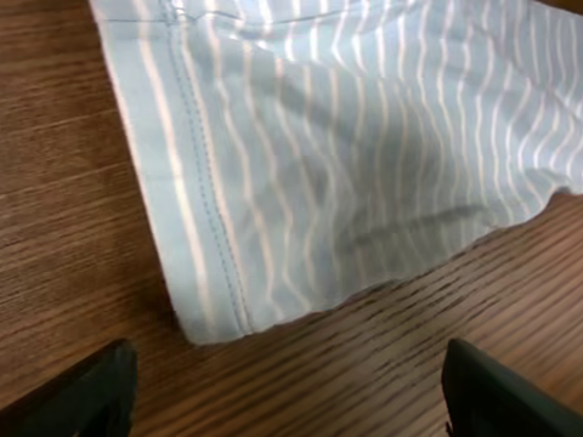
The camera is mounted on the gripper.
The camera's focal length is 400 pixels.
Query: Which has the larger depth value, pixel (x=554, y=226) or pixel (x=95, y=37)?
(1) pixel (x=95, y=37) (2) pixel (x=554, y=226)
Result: 2
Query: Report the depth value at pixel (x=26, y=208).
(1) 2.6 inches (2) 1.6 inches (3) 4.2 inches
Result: 3
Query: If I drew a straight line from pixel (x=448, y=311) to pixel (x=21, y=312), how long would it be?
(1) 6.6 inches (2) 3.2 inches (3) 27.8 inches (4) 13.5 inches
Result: 1
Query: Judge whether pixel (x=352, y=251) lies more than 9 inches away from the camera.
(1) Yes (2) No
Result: 2
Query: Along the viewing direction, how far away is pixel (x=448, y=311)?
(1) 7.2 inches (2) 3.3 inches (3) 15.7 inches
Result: 1
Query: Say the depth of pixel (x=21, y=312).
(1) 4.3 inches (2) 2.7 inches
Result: 1
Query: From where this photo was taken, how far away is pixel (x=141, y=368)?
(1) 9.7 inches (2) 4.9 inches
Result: 2
